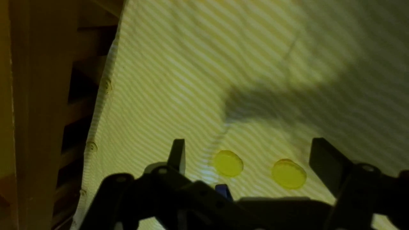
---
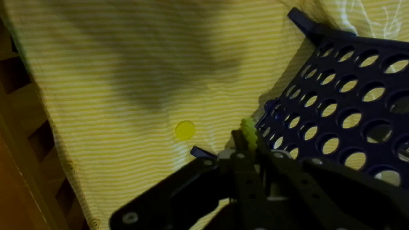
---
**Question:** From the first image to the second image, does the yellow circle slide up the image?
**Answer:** yes

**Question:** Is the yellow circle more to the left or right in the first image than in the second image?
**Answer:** right

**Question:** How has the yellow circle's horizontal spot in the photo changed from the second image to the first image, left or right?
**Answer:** right

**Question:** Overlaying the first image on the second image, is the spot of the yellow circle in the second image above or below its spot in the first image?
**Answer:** above

